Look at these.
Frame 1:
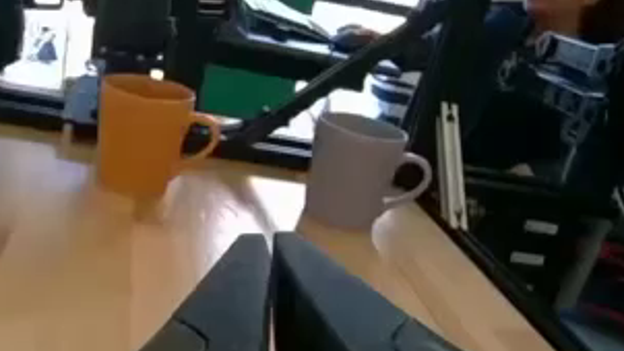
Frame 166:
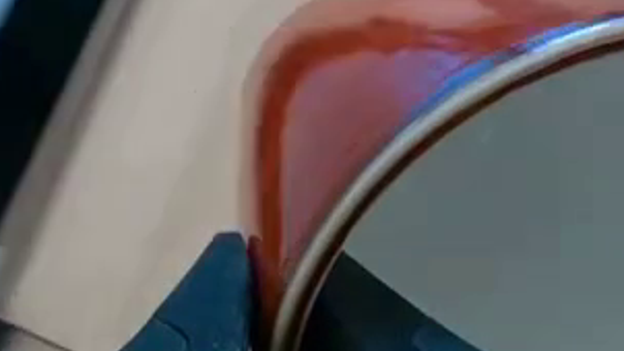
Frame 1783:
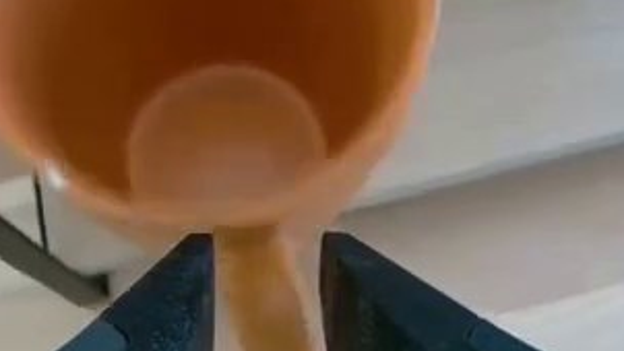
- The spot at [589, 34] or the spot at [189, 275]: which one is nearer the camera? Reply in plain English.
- The spot at [189, 275] is closer.
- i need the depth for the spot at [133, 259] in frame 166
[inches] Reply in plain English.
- Depth: 16.4 in.
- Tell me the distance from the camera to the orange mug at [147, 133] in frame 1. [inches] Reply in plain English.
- Around 23.3 in.
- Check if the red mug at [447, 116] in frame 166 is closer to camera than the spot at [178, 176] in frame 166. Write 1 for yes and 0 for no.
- 1
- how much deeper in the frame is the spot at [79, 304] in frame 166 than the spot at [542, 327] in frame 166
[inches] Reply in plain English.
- Just about 11.3 in.
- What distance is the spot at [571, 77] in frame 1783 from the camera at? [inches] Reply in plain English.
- Roughly 9.7 in.
